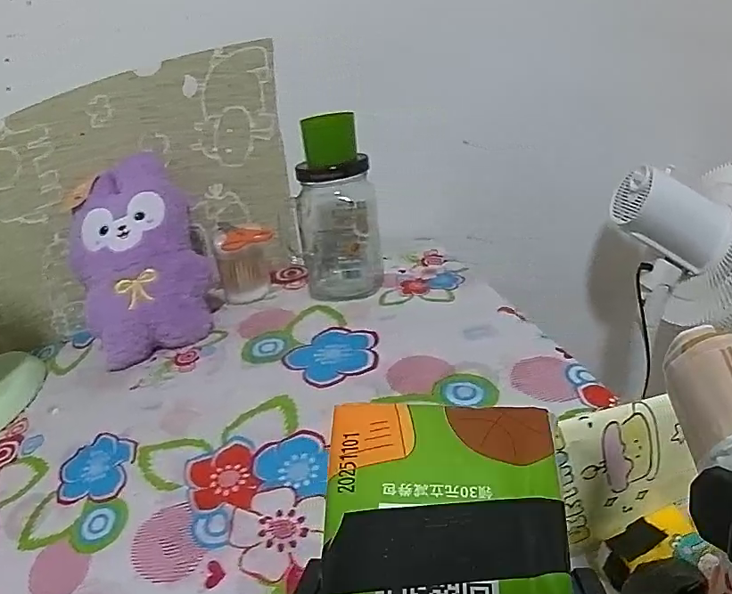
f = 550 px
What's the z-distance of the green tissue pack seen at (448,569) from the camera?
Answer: about 93 mm
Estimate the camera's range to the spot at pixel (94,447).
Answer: about 407 mm
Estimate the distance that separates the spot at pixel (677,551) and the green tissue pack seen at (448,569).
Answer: about 184 mm
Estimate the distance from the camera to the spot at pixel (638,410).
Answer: about 212 mm
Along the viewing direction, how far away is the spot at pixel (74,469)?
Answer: about 385 mm
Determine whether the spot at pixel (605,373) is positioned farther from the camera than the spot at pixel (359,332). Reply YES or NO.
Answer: YES
